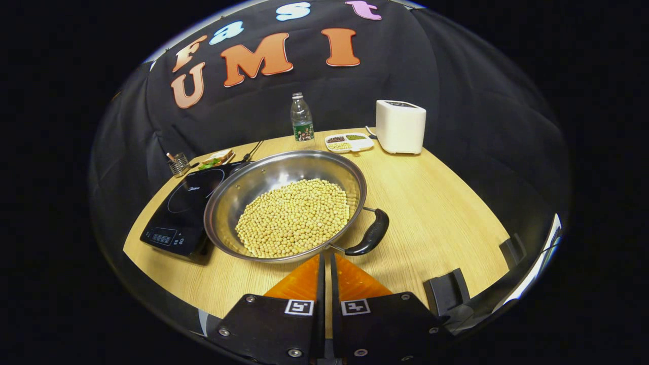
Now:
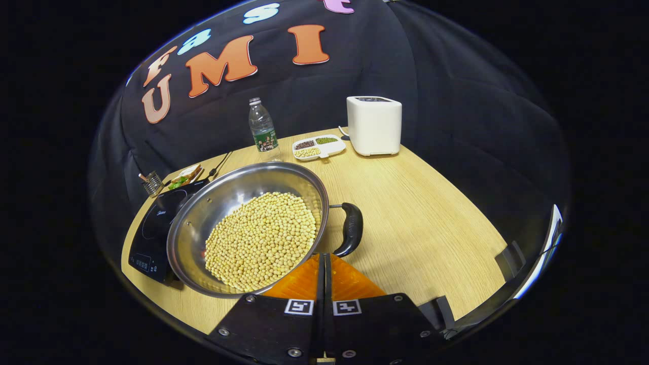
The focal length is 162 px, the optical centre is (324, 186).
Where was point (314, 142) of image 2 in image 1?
[345, 138]
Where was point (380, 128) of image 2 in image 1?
[406, 130]
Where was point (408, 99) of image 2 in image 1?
[431, 106]
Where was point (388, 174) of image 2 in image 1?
[411, 170]
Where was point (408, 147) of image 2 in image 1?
[429, 149]
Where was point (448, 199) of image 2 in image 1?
[461, 194]
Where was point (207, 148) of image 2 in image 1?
[237, 136]
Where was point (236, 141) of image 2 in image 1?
[268, 132]
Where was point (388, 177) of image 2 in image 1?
[411, 172]
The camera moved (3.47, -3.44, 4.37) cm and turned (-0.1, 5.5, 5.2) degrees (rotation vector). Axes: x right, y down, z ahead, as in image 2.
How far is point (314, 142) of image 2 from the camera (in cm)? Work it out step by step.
Match in image 1: (345, 138)
Lens distortion: too large to triangulate
Depth ≈ 48.6 cm
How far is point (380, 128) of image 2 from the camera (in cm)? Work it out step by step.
Match in image 1: (406, 130)
Lens distortion: too large to triangulate
Depth ≈ 33.4 cm
